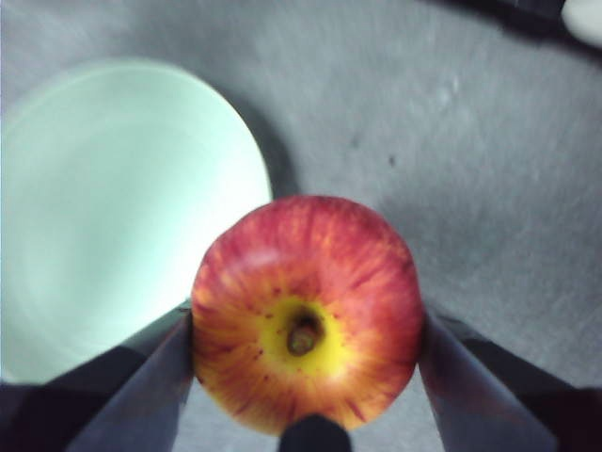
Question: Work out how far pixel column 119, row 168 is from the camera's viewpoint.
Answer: Approx. 28.0 centimetres

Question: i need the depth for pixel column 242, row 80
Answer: Approx. 27.8 centimetres

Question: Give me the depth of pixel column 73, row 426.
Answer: Approx. 7.3 centimetres

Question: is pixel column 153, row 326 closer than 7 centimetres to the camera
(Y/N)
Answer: N

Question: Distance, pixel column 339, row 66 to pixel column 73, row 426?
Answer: Approx. 24.4 centimetres

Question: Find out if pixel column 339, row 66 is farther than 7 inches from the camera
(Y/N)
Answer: Y

